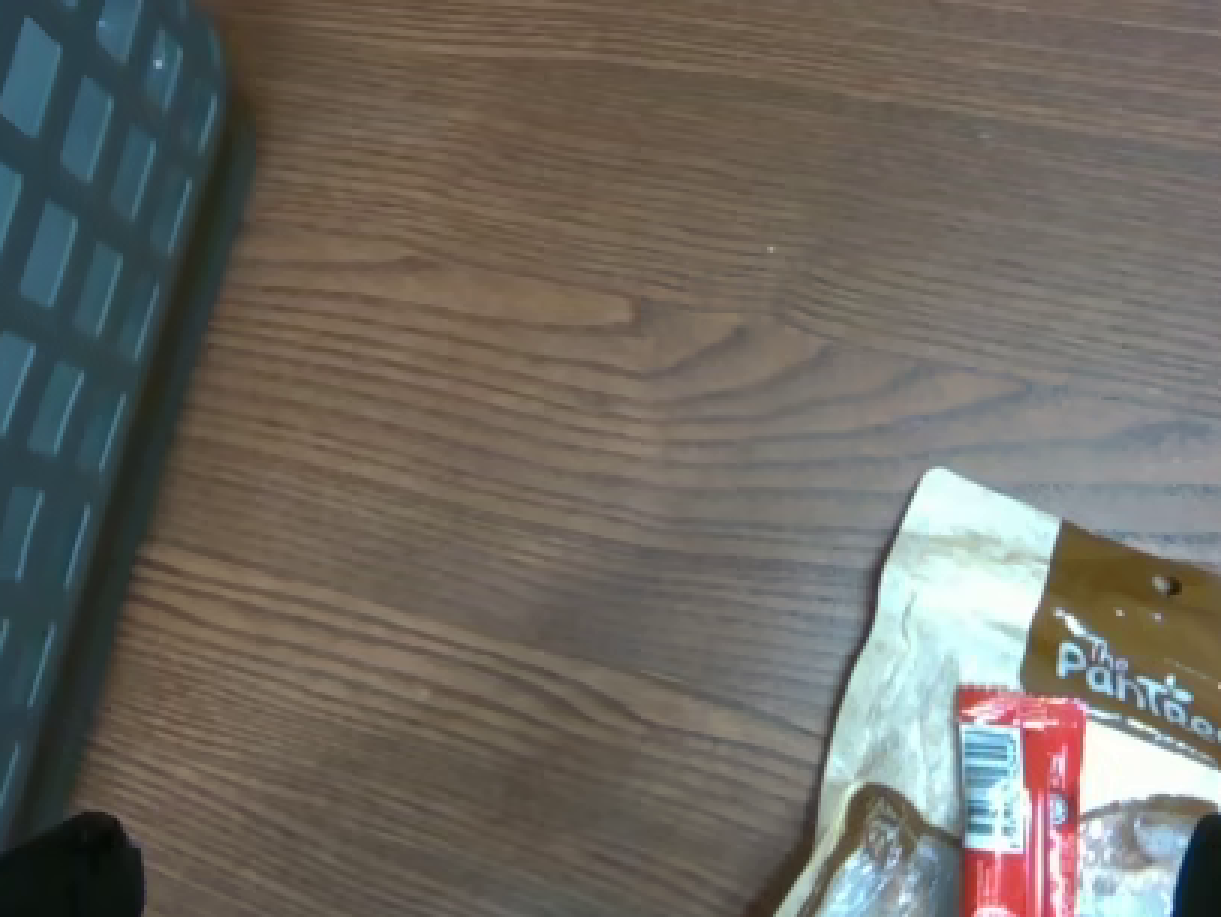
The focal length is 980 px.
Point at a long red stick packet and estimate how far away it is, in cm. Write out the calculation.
Position in the image: (1018, 729)
Edges: (965, 876), (1076, 877)
Size in pixels = √((1076 - 965)² + (877 - 876)²) = 111 px
Real size ≈ 2.9 cm
Depth = focal length · real size / size in pixels = 980 · 2.9 / 111 = 25.6 cm
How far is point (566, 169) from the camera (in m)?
0.351
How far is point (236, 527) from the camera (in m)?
0.342
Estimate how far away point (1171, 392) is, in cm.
30.7
